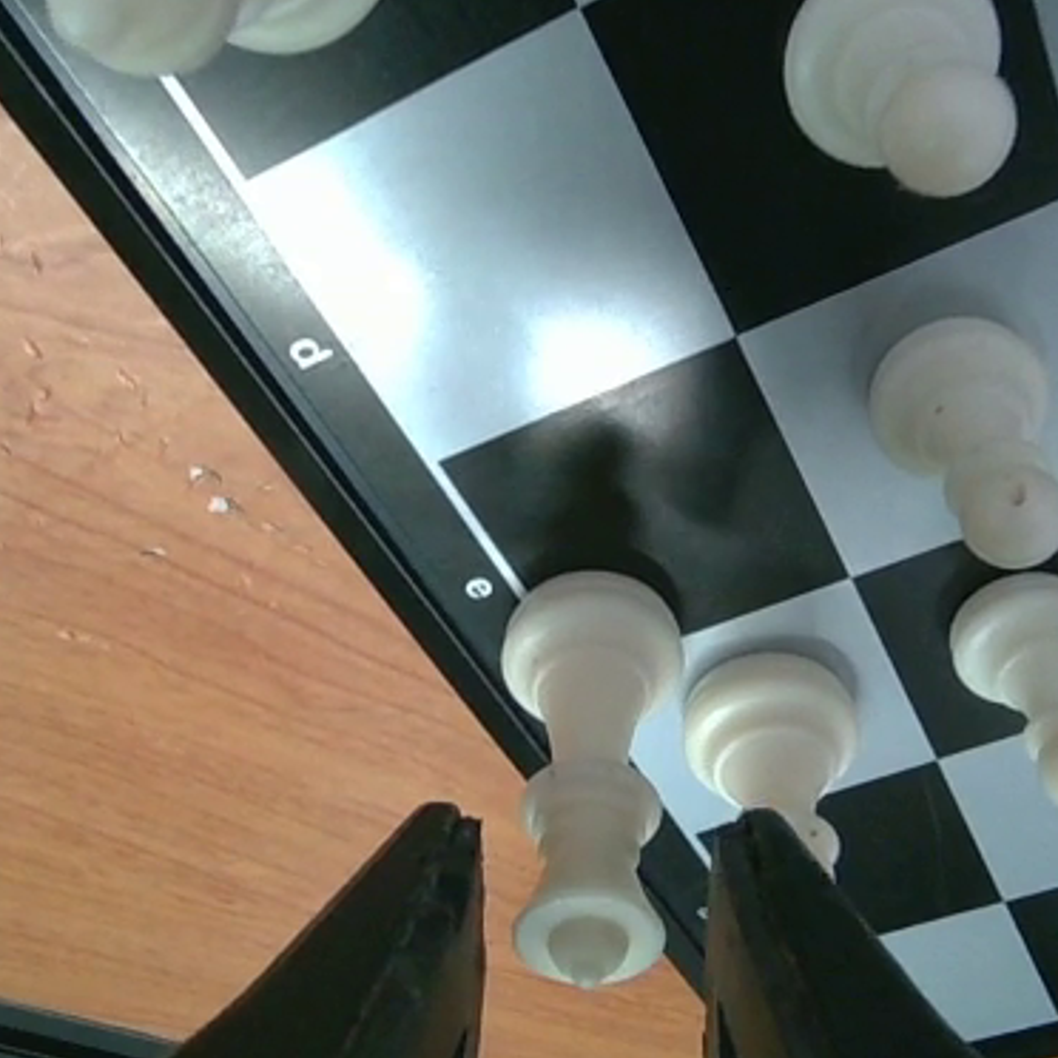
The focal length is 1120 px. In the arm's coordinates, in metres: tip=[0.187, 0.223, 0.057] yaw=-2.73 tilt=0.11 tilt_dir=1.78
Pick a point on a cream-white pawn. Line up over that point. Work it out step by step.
Cream-white pawn: at (1028, 644)
Spot straight below the gripper: (610, 849)
Offset right in the picture ≈ 0.042 m
Offset up in the picture ≈ 0.003 m
Picture right, in the arm's axes = (cos(yaw), sin(yaw)) = (cos(-2.73), sin(-2.73)) = (-0.916, -0.400)
Picture up, in the arm's axes = (-sin(yaw), cos(yaw)) = (0.400, -0.916)
Move = offset right · picture right + offset up · picture up = 0.042 · (-0.916, -0.400) + 0.003 · (0.400, -0.916) = (-0.037, -0.020) m
New position = tip + move = (0.187, 0.223) + (-0.037, -0.020) = (0.150, 0.203) m
Length of the move = √((-0.037)² + (-0.020)²) = 0.042 m
Lined up already (within 0.02 m)? 0.042 ≥ 0.02, so no
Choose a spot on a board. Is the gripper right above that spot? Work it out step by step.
Board: at (516, 254)
Spot straight below the gripper: (610, 849)
Offset right in the picture ≈ -0.009 m
Offset up in the picture ≈ 0.042 m
Picture right, in the arm's axes = (cos(yaw), sin(yaw)) = (cos(-2.73), sin(-2.73)) = (-0.916, -0.400)
Picture up, in the arm's axes = (-sin(yaw), cos(yaw)) = (0.400, -0.916)
Move = offset right · picture right + offset up · picture up = -0.009 · (-0.916, -0.400) + 0.042 · (0.400, -0.916) = (0.025, -0.035) m
New position = tip + move = (0.187, 0.223) + (0.025, -0.035) = (0.212, 0.188) m
Length of the move = √(0.025² + (-0.035)²) = 0.043 m
Lined up (within 0.02 m)? 0.043 ≥ 0.02, so no
